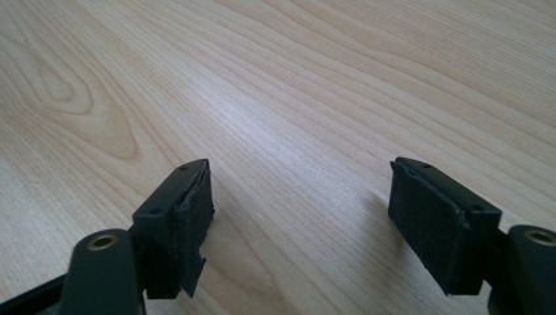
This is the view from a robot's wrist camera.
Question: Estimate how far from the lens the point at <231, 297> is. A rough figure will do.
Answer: Around 0.09 m

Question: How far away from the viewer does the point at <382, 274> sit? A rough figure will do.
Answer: Around 0.09 m

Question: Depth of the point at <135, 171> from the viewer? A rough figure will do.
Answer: Around 0.11 m

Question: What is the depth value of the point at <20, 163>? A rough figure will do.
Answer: Around 0.12 m

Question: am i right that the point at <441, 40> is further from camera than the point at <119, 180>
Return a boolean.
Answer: True

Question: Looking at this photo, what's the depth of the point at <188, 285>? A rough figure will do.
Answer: Around 0.07 m

